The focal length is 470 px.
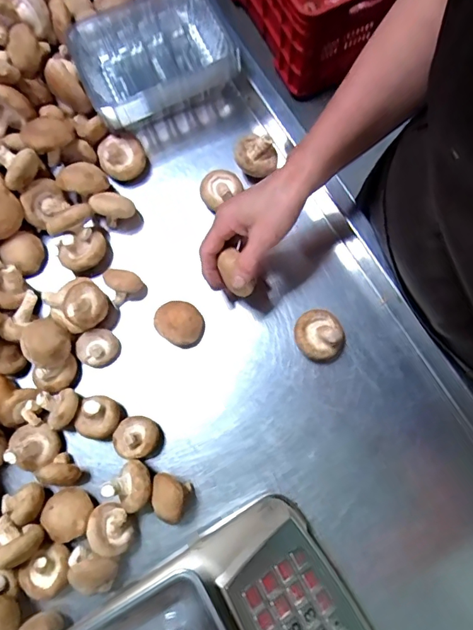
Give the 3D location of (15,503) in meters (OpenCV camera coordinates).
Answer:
(-0.220, 0.188, 0.475)

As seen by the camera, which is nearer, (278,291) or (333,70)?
(278,291)

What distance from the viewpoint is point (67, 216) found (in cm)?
51.5

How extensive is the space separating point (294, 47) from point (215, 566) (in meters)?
1.378

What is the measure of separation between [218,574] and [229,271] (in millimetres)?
275

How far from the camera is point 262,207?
43.6 cm

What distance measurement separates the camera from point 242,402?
0.518 meters

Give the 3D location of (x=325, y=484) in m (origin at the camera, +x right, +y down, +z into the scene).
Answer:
(0.094, 0.178, 0.491)

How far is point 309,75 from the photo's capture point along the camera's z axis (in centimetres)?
144.6

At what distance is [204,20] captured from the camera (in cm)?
59.6

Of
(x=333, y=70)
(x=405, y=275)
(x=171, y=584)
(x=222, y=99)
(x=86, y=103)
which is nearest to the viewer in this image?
(x=171, y=584)

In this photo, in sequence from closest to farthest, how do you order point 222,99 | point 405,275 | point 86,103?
point 405,275 → point 86,103 → point 222,99

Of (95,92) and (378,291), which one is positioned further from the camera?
(95,92)

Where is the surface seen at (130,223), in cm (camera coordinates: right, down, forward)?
(-12.8, -11.0, 57.5)

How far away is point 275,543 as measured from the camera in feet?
1.446

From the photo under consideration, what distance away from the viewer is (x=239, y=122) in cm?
63.1

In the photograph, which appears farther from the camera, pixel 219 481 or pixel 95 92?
pixel 95 92

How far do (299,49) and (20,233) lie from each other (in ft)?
3.744

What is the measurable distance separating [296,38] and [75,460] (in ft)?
4.269

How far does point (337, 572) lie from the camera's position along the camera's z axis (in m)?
0.464

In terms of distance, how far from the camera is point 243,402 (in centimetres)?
51.7

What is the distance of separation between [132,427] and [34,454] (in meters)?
0.106

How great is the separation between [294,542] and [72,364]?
0.294 metres
